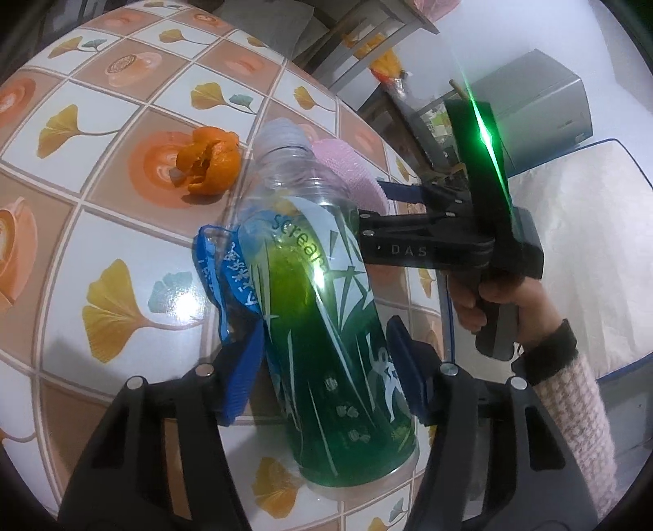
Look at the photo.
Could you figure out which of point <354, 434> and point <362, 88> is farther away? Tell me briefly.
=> I'd go with point <362, 88>.
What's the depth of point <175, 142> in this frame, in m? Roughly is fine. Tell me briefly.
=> That's 0.14 metres.
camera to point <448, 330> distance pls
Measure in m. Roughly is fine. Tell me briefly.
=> About 1.35 metres.
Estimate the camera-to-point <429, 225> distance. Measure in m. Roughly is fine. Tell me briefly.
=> Estimated at 0.15 metres.
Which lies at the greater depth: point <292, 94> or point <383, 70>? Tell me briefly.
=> That's point <383, 70>.
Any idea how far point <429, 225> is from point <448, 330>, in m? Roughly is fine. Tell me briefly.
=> Roughly 1.44 metres in a straight line.
